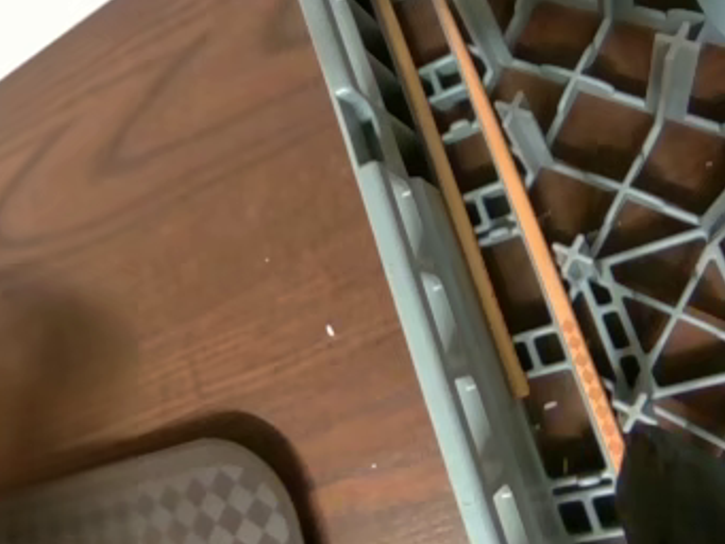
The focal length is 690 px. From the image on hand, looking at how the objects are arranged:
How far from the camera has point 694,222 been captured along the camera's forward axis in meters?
0.293

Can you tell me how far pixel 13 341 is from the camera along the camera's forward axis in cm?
43.6

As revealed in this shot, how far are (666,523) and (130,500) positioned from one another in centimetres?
35.7

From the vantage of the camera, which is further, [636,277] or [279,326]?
[279,326]

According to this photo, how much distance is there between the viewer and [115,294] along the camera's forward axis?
0.410m

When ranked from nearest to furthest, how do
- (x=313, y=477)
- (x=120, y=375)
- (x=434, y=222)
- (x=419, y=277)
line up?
(x=419, y=277) → (x=434, y=222) → (x=313, y=477) → (x=120, y=375)

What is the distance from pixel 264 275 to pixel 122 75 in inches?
6.67

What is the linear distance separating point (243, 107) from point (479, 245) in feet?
0.529

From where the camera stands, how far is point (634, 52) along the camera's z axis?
314 millimetres

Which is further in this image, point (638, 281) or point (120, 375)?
point (120, 375)

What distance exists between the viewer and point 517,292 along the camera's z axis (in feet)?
1.056

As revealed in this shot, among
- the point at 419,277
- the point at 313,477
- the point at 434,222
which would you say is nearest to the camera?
the point at 419,277

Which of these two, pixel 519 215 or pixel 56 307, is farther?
pixel 56 307

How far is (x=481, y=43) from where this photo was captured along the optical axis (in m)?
0.317

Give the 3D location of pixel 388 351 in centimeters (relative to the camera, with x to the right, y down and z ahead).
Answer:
(1.1, 3.9, 35.0)

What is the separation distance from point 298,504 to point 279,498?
10mm

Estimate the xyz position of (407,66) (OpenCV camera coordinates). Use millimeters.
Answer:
(21, -100, 336)

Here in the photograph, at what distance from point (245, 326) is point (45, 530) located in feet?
0.609

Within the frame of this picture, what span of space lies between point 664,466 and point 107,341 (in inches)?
14.60

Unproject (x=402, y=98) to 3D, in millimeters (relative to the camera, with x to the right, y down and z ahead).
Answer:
(18, -83, 333)

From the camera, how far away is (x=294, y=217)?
0.374 m

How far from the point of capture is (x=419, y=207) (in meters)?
0.281

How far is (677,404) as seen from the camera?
293 mm
